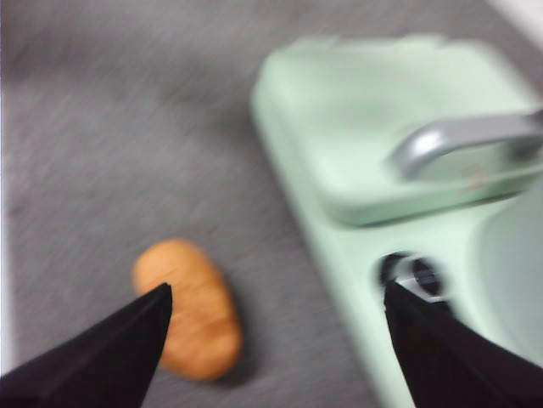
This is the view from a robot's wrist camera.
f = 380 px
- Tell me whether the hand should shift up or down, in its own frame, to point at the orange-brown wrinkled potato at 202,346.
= down
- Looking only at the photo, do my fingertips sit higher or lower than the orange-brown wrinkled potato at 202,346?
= higher
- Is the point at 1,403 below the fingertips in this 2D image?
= yes
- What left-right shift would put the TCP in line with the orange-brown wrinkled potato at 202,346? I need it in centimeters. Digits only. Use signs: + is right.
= -5
